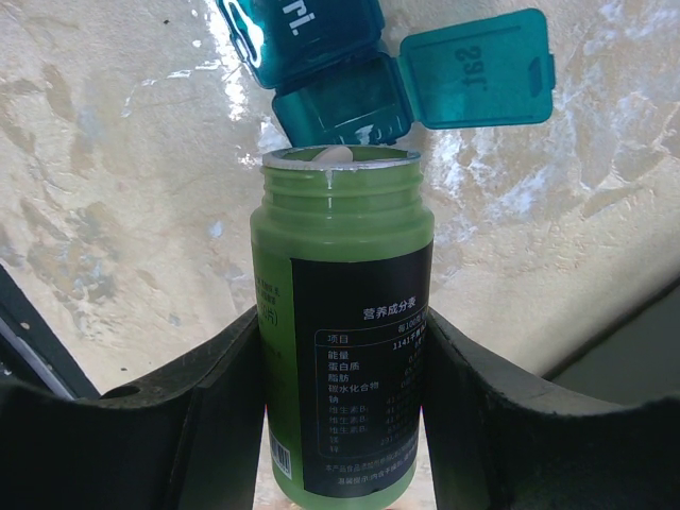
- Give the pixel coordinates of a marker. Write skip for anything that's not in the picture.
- skip
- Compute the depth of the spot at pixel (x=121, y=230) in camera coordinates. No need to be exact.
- Approximately 18 cm.
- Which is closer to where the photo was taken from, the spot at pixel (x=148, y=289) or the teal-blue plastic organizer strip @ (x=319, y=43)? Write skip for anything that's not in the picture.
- The teal-blue plastic organizer strip @ (x=319, y=43).
